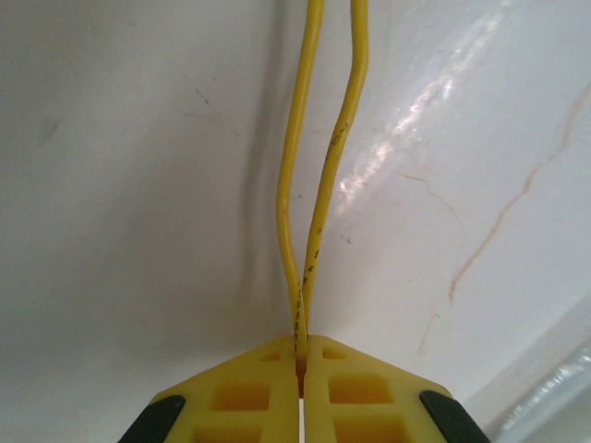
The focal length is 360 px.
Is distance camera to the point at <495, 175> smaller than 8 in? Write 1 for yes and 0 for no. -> 1
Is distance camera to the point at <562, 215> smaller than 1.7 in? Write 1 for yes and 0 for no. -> 0
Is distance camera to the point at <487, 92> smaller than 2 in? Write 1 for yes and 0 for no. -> 0
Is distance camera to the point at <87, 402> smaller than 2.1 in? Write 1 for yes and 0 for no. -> 0
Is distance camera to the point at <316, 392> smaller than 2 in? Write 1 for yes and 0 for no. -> 0
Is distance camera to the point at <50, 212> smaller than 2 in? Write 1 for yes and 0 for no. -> 0
